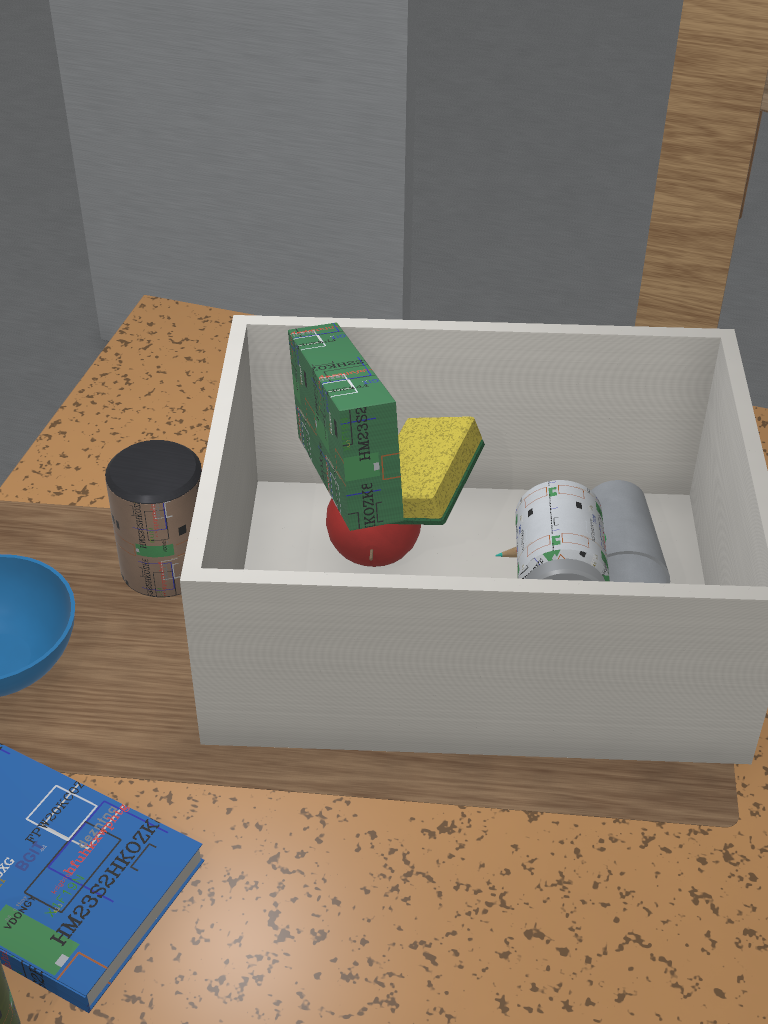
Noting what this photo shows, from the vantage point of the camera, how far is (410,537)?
3.798 feet

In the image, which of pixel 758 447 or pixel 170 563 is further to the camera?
pixel 170 563

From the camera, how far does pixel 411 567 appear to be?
119.3 centimetres

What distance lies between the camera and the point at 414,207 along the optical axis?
9.632ft

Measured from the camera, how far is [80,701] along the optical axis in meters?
1.090

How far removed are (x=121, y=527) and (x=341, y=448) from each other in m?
0.213

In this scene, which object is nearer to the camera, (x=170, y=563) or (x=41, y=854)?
(x=41, y=854)

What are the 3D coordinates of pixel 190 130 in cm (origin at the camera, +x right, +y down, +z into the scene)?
(-29.9, -59.0, 224.7)

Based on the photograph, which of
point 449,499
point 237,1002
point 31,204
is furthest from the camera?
point 31,204

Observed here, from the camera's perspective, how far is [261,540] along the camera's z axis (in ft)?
3.986

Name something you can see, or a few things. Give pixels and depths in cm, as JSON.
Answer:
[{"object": "box", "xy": [347, 425], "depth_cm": 100.5}, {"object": "can", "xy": [153, 512], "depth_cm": 110.2}]

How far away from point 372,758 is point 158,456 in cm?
28.8

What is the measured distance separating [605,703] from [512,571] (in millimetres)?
204

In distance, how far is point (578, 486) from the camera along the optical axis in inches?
41.72

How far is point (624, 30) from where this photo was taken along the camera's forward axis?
3551 mm

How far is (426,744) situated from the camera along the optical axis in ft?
3.445

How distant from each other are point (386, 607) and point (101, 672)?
27.5 cm

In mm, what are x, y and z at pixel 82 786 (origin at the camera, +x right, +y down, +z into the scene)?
(-209, 190, 1008)
